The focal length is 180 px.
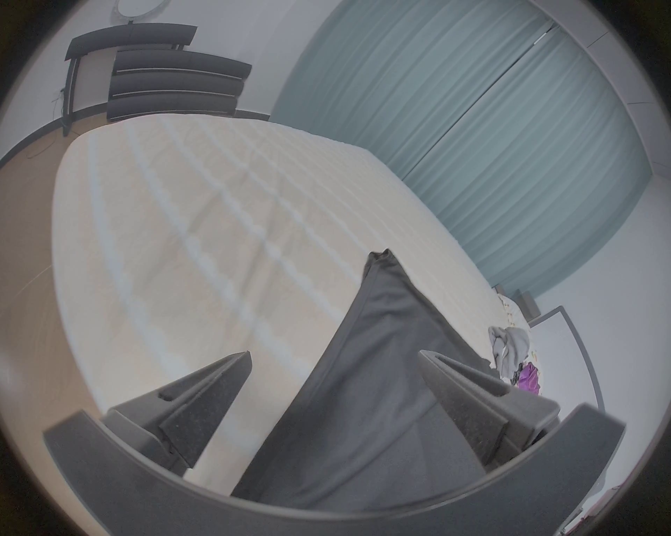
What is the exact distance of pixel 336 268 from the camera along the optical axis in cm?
26.2

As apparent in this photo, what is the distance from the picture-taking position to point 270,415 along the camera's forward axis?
0.119 metres

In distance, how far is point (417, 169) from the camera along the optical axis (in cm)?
129.0

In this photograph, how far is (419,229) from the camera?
0.641 metres

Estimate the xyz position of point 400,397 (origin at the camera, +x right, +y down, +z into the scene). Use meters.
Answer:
(0.080, 0.158, 0.185)

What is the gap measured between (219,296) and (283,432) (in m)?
0.131

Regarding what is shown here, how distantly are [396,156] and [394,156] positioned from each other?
0.059 feet

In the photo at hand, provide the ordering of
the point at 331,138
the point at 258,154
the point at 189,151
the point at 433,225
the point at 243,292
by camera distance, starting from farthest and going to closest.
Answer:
the point at 331,138
the point at 433,225
the point at 258,154
the point at 189,151
the point at 243,292

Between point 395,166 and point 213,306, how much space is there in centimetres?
162.6

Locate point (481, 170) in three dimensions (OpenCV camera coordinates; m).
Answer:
(1.122, -0.747, 1.051)

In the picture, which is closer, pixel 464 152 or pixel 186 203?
pixel 186 203

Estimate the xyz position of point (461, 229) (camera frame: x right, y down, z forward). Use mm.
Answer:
(1070, -327, 1327)

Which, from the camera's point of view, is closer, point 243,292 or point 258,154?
point 243,292

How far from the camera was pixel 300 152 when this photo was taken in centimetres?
44.5

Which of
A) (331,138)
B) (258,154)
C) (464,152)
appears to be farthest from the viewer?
(331,138)

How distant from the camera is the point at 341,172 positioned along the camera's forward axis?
51.5 cm

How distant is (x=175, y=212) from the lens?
160mm

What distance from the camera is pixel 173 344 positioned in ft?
0.350

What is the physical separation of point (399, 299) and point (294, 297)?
0.180 metres

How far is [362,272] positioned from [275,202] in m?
0.177

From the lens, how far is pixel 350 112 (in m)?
1.306

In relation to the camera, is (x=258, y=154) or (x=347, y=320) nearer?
(x=347, y=320)
